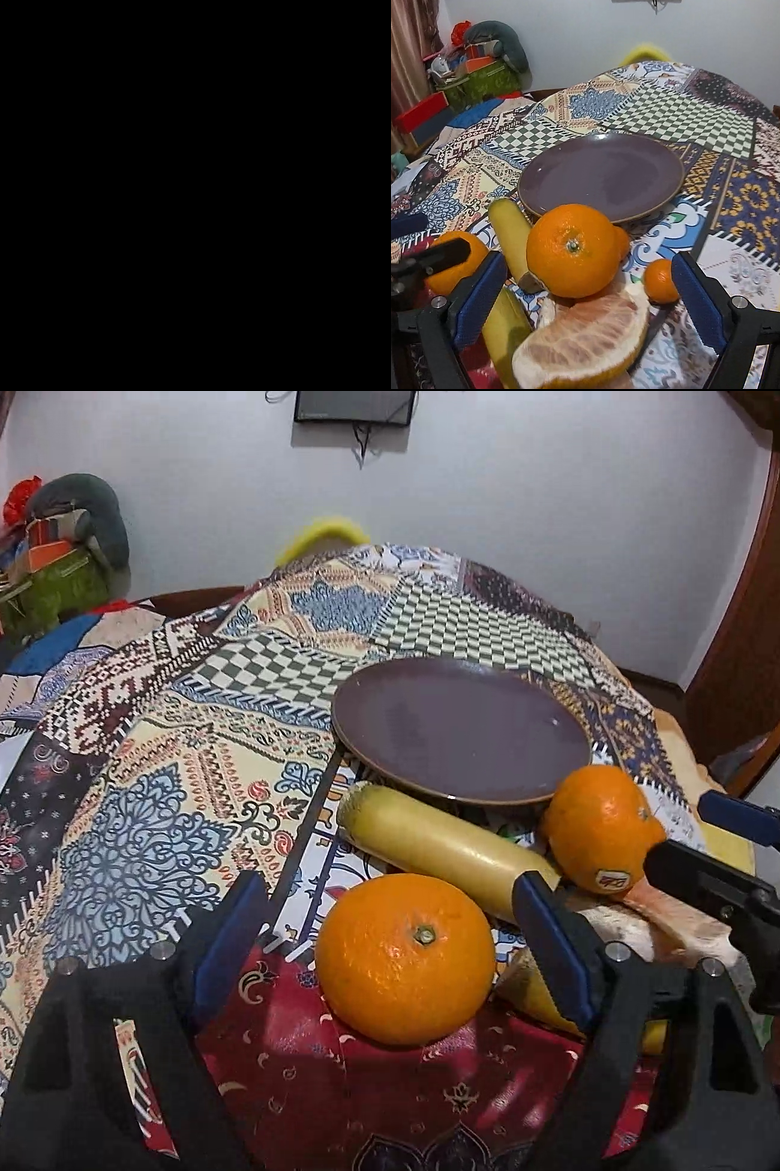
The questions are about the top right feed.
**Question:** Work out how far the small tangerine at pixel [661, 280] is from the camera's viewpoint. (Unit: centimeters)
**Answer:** 14.5 cm.

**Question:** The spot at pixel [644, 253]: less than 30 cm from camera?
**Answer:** Yes.

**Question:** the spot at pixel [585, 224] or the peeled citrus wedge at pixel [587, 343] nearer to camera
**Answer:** The peeled citrus wedge at pixel [587, 343].

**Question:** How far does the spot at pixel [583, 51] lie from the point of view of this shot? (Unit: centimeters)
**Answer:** 131.8 cm.

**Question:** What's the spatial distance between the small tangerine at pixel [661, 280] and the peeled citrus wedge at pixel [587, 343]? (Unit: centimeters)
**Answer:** 7.2 cm.

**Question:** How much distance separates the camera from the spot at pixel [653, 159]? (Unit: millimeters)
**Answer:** 282 mm.

